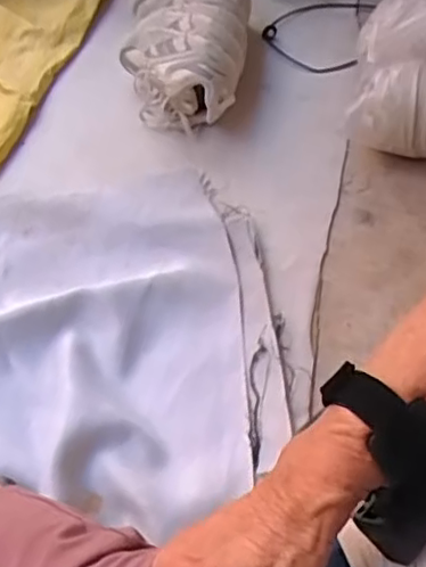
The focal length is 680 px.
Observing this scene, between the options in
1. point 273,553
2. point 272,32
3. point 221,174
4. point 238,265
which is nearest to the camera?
point 273,553

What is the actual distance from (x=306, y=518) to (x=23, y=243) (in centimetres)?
76.8

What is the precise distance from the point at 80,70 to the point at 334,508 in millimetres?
1037

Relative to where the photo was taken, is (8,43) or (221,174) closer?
(221,174)

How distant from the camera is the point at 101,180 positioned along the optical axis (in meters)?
1.042

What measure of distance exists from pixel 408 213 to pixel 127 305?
0.437 meters

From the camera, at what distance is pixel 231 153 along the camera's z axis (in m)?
1.083

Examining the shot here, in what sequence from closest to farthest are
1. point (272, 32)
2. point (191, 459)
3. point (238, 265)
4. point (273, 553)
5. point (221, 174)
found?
1. point (273, 553)
2. point (191, 459)
3. point (238, 265)
4. point (221, 174)
5. point (272, 32)

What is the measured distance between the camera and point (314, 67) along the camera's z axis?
3.955 ft

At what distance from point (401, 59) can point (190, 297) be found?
491mm

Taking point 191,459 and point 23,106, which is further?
point 23,106

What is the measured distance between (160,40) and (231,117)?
167 millimetres

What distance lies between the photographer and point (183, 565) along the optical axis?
316 millimetres

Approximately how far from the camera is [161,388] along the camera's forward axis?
853mm

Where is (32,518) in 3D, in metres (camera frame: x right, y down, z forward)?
(-0.131, 0.170, 0.511)

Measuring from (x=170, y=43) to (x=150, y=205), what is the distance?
0.859 ft

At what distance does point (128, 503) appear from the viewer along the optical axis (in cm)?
74.5

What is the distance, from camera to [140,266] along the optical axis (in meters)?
0.981

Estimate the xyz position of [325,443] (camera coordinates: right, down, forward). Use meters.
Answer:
(0.052, 0.073, 0.318)

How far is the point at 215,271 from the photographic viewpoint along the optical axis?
36.92 inches

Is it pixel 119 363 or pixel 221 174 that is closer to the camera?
pixel 119 363

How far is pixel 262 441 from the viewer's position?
79.8cm

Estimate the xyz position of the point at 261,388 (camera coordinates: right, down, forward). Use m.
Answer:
(0.059, 0.127, 0.834)
